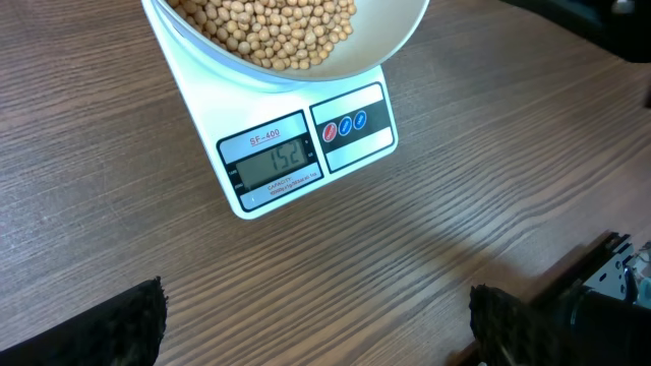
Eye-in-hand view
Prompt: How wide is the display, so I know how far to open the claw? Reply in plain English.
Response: My estimate is 2.1 centimeters.

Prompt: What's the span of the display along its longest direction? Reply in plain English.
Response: Best guess, 4.9 centimeters.

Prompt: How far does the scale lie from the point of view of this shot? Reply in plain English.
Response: It's about 24.3 centimeters away.

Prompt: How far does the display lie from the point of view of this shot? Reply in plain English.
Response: 23.9 centimeters or so.

